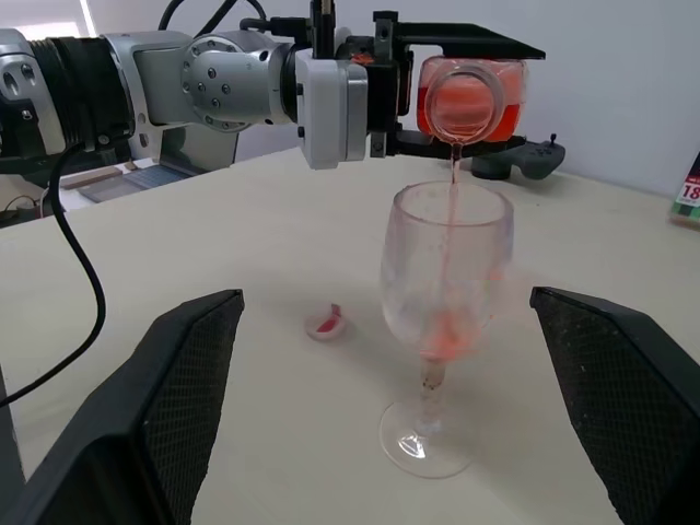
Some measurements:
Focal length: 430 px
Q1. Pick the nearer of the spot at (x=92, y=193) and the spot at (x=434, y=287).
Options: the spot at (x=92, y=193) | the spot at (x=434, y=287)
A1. the spot at (x=434, y=287)

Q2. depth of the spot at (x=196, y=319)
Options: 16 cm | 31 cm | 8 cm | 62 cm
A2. 8 cm

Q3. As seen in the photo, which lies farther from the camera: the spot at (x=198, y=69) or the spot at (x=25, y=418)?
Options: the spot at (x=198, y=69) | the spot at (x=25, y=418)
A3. the spot at (x=25, y=418)

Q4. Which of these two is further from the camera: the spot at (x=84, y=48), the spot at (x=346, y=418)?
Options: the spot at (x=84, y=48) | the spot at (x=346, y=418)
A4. the spot at (x=346, y=418)

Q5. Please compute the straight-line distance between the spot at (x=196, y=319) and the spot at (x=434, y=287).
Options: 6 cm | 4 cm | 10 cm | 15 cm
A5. 15 cm

